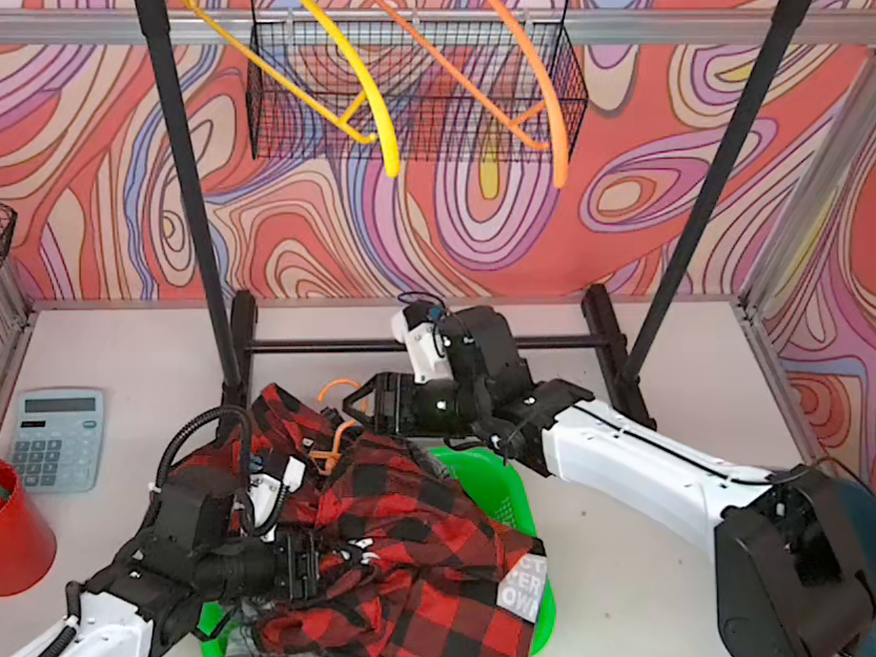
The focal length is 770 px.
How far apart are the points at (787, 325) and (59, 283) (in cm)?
114.9
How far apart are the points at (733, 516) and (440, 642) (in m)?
0.333
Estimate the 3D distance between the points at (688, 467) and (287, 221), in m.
0.746
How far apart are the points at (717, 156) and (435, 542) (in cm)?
50.2
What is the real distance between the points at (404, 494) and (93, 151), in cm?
64.4
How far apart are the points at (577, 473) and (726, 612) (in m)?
0.156
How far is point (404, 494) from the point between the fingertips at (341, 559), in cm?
9.6
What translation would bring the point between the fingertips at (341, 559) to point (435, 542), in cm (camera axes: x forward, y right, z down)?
-4.0, 9.6, -2.7
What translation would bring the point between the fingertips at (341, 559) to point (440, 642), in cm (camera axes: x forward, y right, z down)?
-7.3, 9.7, 6.3
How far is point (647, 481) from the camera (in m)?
0.576
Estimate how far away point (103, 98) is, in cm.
99.8
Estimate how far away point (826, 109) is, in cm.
102.0
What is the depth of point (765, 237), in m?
1.186
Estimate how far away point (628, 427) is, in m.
0.624
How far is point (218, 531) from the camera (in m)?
0.686
